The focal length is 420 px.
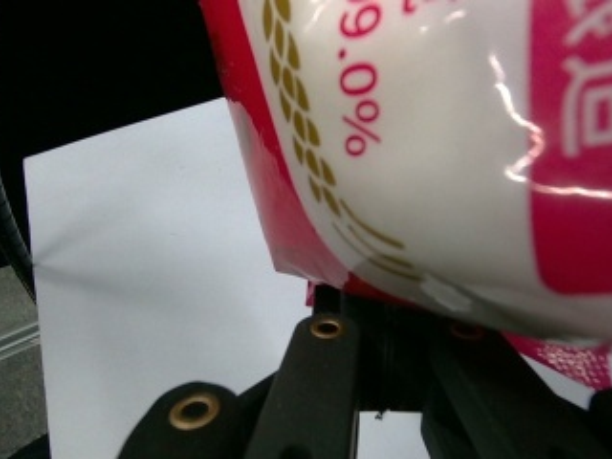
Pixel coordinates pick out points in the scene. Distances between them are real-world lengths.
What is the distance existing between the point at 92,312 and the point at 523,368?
0.236 metres

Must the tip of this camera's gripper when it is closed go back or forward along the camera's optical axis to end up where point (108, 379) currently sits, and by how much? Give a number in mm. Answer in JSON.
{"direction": "forward", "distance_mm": 92}

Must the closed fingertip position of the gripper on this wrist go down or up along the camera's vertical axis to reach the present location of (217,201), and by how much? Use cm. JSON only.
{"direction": "up", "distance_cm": 2.6}

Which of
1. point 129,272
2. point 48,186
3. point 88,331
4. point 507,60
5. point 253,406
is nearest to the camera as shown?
point 507,60

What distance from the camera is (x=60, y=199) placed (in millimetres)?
338

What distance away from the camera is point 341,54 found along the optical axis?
0.166 ft

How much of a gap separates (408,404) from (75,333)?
0.209m

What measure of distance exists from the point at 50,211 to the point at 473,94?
13.91 inches

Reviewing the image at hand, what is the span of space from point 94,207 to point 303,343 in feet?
0.982

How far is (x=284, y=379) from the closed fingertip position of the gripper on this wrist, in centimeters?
5.6

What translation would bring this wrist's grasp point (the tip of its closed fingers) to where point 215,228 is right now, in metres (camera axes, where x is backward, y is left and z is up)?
(-0.171, 0.076, 0.007)

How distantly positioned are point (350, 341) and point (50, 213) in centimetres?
32.5

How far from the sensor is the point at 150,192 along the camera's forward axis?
32.8 centimetres

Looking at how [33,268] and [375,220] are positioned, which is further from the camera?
[33,268]

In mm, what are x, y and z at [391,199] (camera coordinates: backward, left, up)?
(-53, -11, 4)

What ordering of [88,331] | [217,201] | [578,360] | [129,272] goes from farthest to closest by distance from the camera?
1. [217,201]
2. [129,272]
3. [88,331]
4. [578,360]

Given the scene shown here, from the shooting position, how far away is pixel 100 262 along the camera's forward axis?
0.272 metres

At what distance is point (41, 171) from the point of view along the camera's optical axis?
38.3 centimetres

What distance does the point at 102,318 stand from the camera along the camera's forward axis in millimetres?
235

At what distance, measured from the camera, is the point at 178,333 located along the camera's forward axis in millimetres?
219

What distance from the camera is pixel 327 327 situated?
2.97 inches

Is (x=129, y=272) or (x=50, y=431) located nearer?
(x=50, y=431)

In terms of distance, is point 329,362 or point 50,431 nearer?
point 329,362

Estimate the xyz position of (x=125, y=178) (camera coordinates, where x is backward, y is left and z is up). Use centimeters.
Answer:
(-34.8, 14.7, 4.2)

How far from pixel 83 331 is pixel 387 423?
16.6 centimetres

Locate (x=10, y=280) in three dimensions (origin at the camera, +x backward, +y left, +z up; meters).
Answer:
(-1.300, 0.888, -0.153)

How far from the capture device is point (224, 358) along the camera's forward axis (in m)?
0.204
